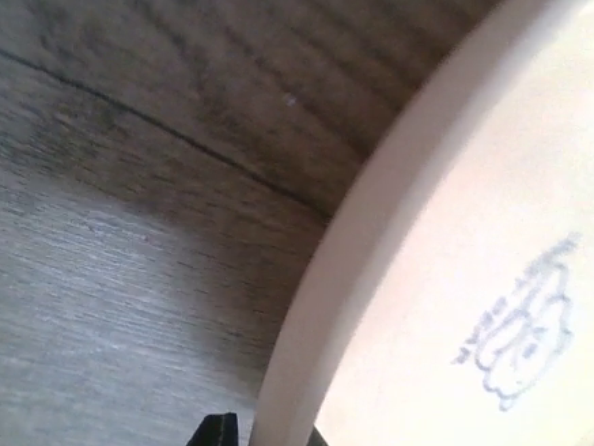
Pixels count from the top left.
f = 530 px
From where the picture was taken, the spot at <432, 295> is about 11.5 cm away.
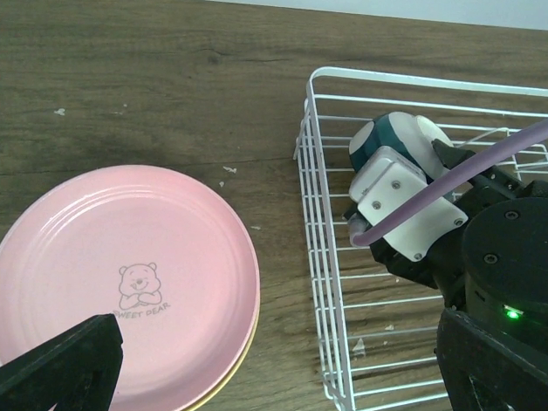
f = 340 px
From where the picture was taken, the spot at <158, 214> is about 30.1 cm away.
